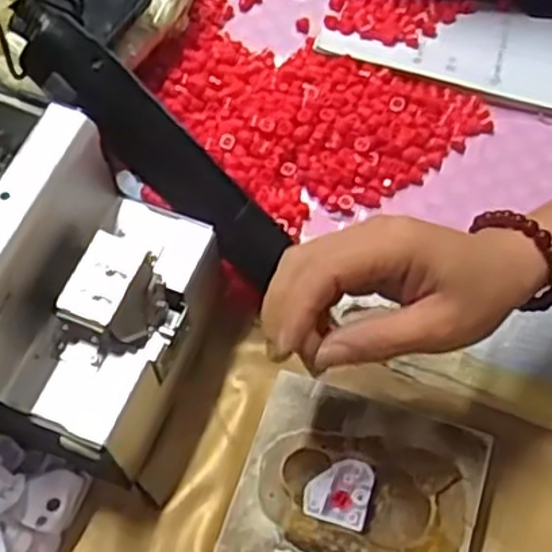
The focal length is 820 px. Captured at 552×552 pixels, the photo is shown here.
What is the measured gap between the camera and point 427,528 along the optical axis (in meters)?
0.408

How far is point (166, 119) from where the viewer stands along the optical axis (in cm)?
43.4

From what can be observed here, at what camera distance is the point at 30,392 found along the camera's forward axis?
388 millimetres

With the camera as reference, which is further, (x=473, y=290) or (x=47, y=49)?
(x=47, y=49)

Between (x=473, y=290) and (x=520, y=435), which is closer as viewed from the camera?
(x=473, y=290)

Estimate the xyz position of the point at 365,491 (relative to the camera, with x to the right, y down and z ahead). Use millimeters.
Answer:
(44, 108, 411)

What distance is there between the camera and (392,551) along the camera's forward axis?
397mm

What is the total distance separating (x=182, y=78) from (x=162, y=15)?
45 mm

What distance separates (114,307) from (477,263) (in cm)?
16.5

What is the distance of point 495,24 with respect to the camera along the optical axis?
0.613m

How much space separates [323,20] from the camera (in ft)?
1.981

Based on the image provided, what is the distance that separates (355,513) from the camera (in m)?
0.406

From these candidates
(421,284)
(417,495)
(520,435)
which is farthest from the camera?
(520,435)

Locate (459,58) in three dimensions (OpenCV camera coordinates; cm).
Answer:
(13.1, -15.5, 58.9)

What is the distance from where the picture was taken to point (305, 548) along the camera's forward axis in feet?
1.314

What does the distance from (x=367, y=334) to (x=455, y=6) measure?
0.358 m

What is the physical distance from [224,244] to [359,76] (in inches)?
7.50

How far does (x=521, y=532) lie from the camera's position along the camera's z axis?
0.438 metres

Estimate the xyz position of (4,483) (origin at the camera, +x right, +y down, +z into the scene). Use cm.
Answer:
(-13.4, 10.3, 40.7)

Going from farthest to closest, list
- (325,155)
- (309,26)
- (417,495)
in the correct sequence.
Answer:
(309,26) → (325,155) → (417,495)

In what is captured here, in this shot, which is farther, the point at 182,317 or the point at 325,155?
the point at 325,155

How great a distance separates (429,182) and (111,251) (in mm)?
238

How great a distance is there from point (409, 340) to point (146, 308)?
132 mm
